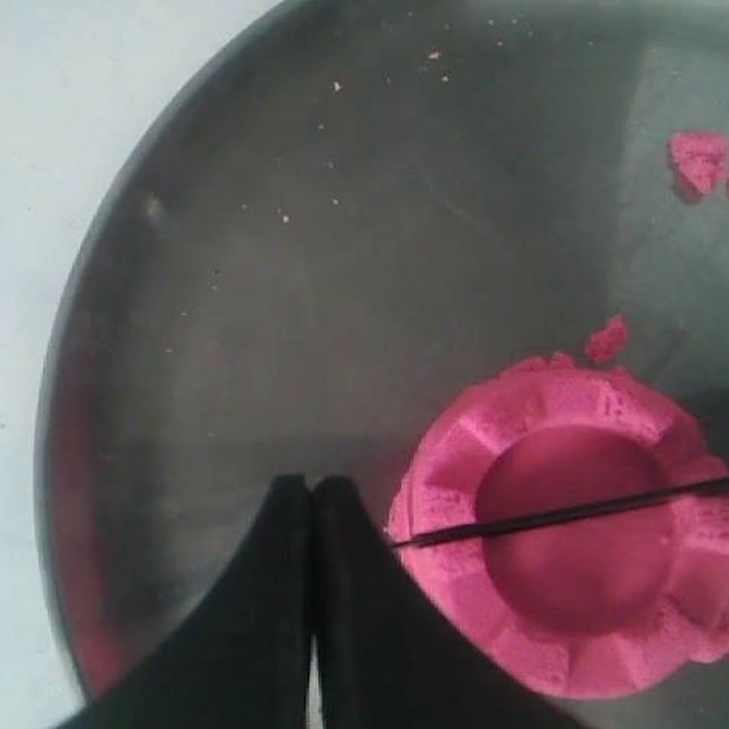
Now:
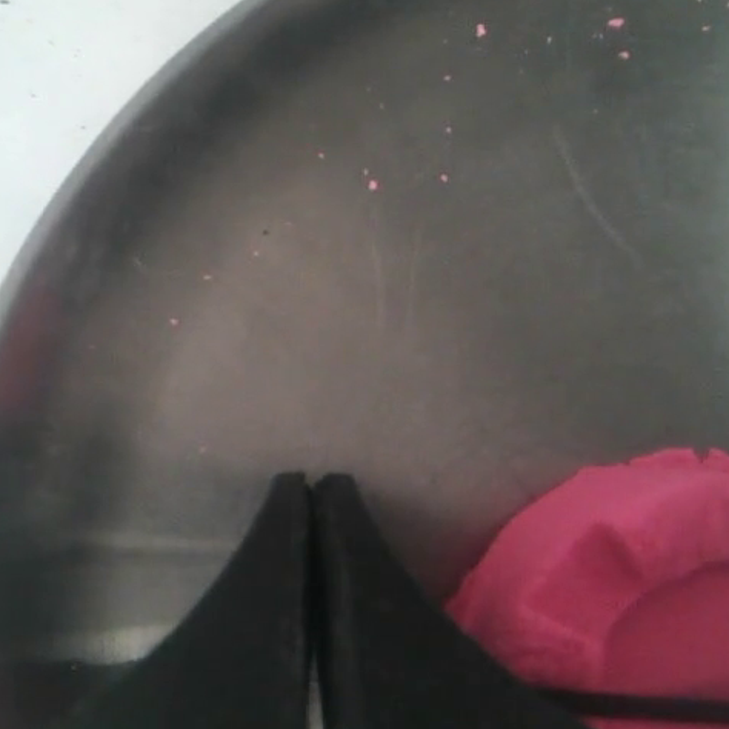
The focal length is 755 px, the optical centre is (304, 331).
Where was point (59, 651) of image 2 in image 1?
[150, 584]
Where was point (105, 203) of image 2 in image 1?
[102, 278]
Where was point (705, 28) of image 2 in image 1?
[499, 43]
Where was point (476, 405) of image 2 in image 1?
[391, 355]
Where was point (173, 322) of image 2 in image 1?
[168, 351]
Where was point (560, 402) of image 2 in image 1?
[449, 338]
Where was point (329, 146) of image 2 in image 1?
[249, 198]
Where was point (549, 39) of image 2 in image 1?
[386, 81]
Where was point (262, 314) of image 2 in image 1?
[230, 328]
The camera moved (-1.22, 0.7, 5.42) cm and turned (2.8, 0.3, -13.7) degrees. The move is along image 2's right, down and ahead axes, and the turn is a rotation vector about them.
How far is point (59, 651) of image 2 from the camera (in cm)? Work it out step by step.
Same point in image 1: (150, 584)
Lens distortion: small
Without the rotation = (150, 584) rotated by (-2.8, -0.3, 13.7) degrees = (82, 580)
Parallax in y = 580 − 651 = -71 px
Pixels from centre = 580 − 331 = 249 px
Depth = (focal length × move down − pixels from centre × move ahead) ÷ parallax = (755 × 0.7 − 249 × 5.42) ÷ (-71) = (528.5 − 1349.58) ÷ (-71) = -821.08 ÷ (-71) = 11.6 cm
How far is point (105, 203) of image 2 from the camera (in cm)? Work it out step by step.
Same point in image 1: (102, 278)
Lens distortion: small
Without the rotation = (102, 278) rotated by (-2.8, -0.3, 13.7) degrees = (112, 268)
Parallax in y = 268 − 203 = 65 px
Pixels from centre = 268 − 331 = -63 px
Depth = (focal length × move down − pixels from centre × move ahead) ÷ parallax = (755 × 0.7 − (-63) × 5.42) ÷ 65 = (528.5 − (-341.46)) ÷ 65 = 869.96 ÷ 65 = 13.4 cm
